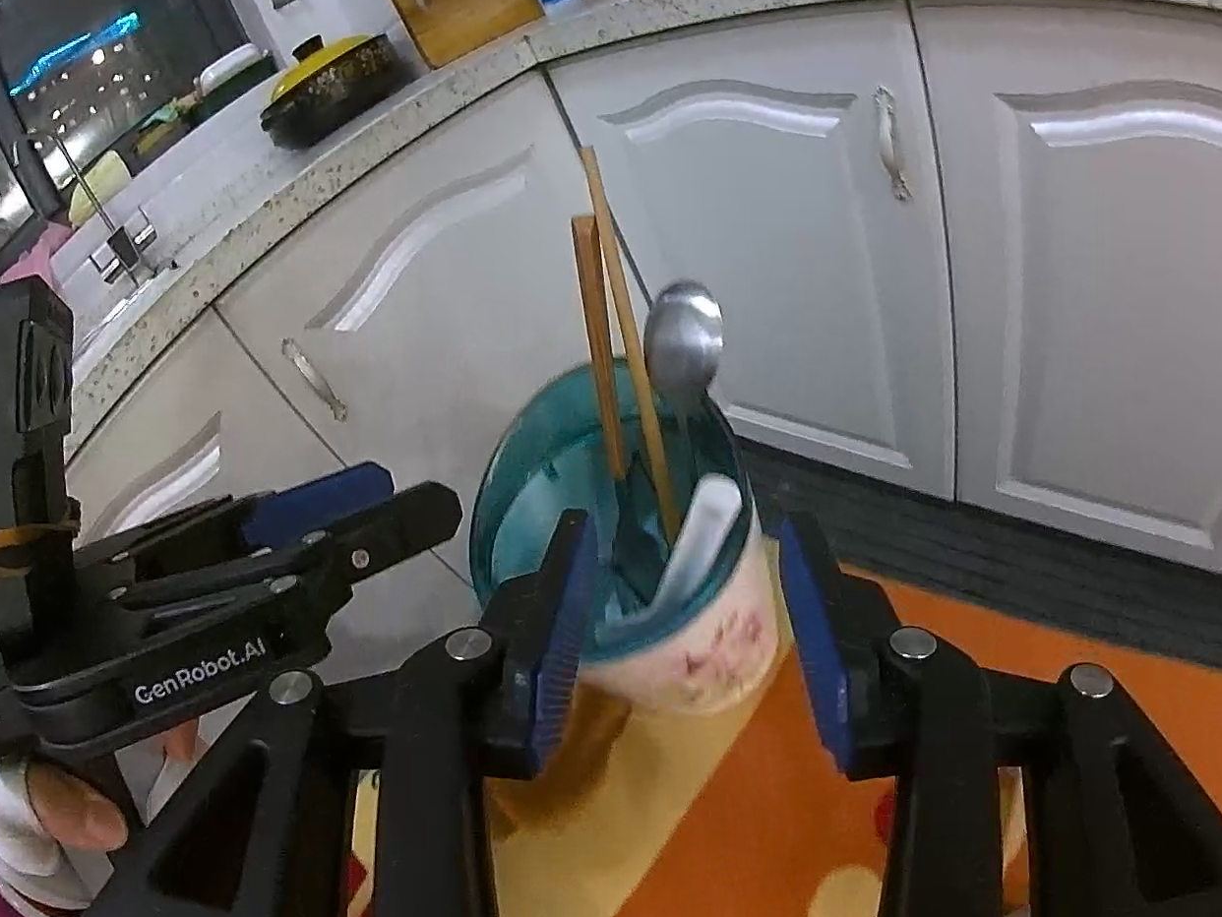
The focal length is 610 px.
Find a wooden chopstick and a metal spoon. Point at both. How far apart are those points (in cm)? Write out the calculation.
Wooden chopstick: pixel (587, 242), depth: about 23.1 cm
Metal spoon: pixel (686, 318), depth: about 23.5 cm
Offset in the image plane: about 4.8 cm
Depth offset = 23.5 - 23.1 = 0.4 cm
Distance = sqrt(offset in the image plane^2 + depth offset^2) = sqrt(4.8^2 + 0.4^2) = 4.8 cm
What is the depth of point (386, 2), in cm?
77.5
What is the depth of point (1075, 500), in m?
0.628
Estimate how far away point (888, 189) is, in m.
0.516
